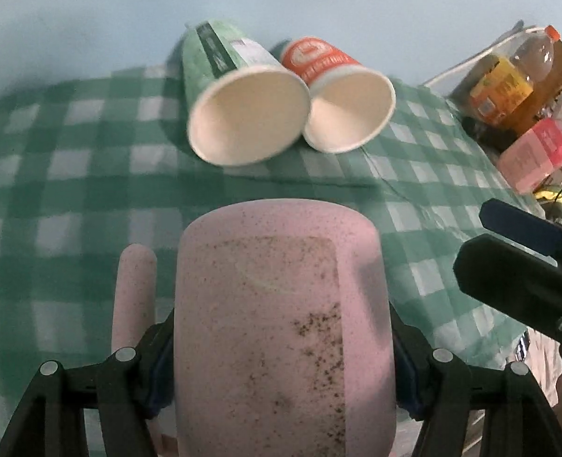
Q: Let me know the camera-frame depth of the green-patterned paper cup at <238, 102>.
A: Close to 20 centimetres.
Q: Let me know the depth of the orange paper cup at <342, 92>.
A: Close to 26 centimetres.
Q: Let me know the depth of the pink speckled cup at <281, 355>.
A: Close to 5 centimetres.
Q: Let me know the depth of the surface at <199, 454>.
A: Close to 5 centimetres.
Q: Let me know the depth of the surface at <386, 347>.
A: Close to 6 centimetres.
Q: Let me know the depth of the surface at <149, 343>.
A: Close to 8 centimetres.
